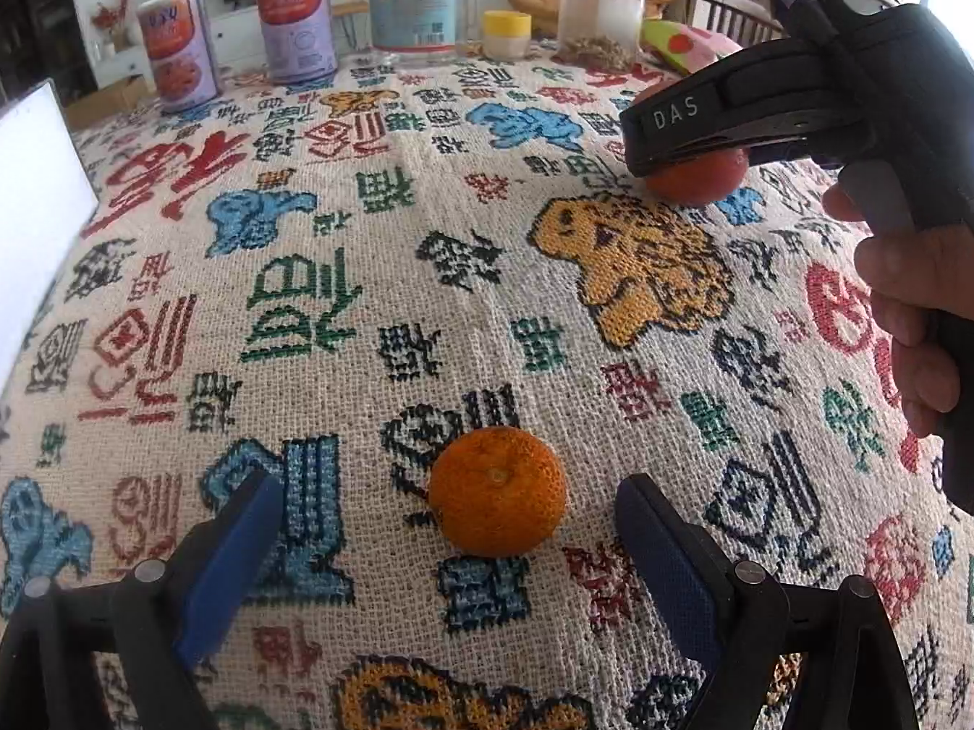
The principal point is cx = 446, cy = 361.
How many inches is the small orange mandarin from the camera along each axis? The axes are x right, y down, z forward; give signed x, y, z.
(0.4, 1.1, 3.7)

